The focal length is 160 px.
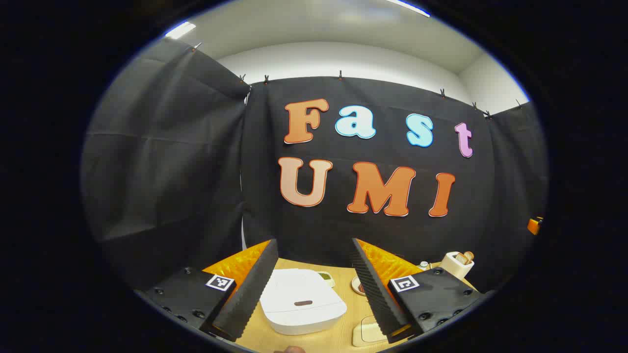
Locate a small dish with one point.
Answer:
(326,277)

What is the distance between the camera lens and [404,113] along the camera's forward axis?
2.386 ft

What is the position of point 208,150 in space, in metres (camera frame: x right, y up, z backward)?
(-0.552, 0.154, -0.676)

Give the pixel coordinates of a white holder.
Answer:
(457, 264)

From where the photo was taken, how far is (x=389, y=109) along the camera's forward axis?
2.447ft

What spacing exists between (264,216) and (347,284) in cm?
64.6

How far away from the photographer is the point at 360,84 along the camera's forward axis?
0.779 m

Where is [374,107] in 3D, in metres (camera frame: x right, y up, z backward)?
(0.344, 0.450, -0.764)

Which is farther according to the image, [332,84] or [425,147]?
[332,84]

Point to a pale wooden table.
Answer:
(343, 338)

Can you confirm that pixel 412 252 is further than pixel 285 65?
No

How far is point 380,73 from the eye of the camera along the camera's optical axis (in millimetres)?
781

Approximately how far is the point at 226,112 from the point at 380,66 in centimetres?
111.5

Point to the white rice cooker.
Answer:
[301,306]

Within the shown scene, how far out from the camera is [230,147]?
2.752 feet

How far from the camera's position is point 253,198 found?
3.015 ft

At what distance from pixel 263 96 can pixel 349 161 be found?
0.756 metres

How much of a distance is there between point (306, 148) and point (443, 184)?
83.1 centimetres

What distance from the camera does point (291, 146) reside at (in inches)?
33.82

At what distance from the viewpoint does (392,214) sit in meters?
0.744
